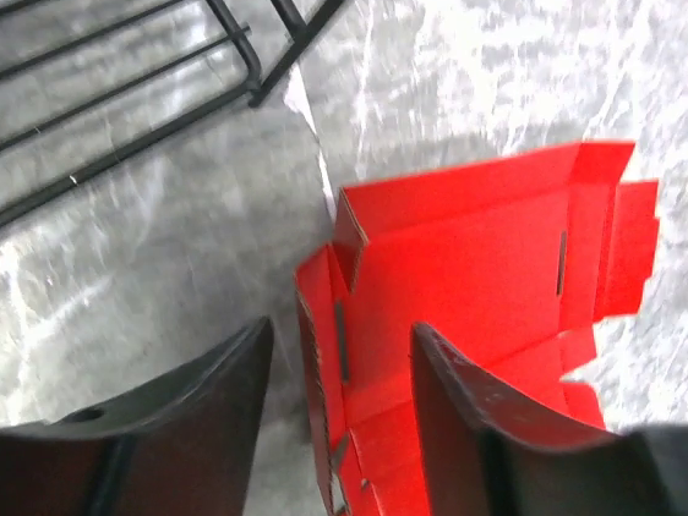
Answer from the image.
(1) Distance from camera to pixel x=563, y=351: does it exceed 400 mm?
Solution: Nope.
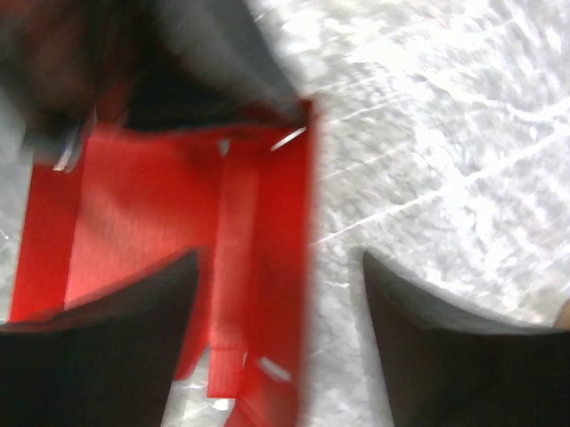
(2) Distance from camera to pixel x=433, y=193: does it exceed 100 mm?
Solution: Yep.
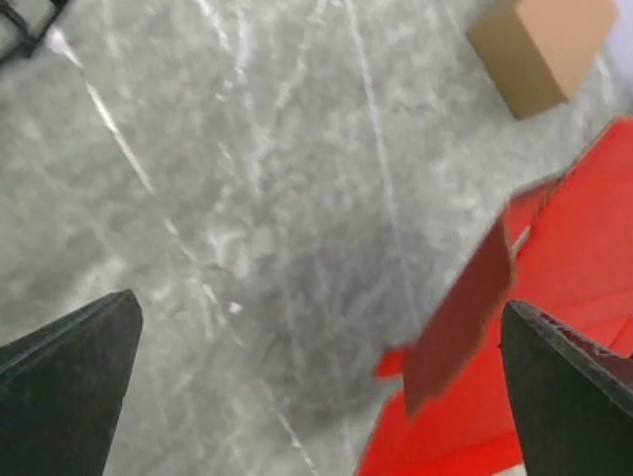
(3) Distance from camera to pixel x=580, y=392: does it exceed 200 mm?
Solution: Nope.
